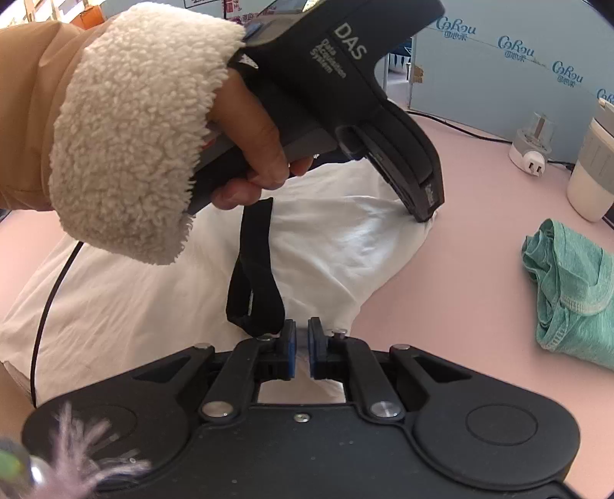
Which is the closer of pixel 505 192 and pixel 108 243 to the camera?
pixel 108 243

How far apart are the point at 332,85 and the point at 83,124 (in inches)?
3.63

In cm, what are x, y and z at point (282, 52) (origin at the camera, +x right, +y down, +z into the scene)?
(-0.7, -7.1, 7.9)

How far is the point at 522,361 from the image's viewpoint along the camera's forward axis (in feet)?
0.484

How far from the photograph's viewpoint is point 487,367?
0.151 meters

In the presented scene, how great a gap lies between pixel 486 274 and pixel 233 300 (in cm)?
19.4

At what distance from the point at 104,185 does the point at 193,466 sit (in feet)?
0.318

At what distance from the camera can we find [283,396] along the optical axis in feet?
0.500

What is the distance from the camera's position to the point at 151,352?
0.173 meters

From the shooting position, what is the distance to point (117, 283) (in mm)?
210

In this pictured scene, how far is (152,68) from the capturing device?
0.233ft

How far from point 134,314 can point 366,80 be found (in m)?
0.216

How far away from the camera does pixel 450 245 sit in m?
0.214

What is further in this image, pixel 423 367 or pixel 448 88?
pixel 448 88

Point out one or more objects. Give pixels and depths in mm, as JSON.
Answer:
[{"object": "white garment", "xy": [345, 250], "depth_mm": 198}, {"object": "fleece cuff", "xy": [130, 134], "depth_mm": 78}]

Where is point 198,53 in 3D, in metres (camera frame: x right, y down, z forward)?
(-0.036, -0.072, 0.076)

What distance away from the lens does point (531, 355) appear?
0.486 feet

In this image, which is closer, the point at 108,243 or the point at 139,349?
the point at 108,243
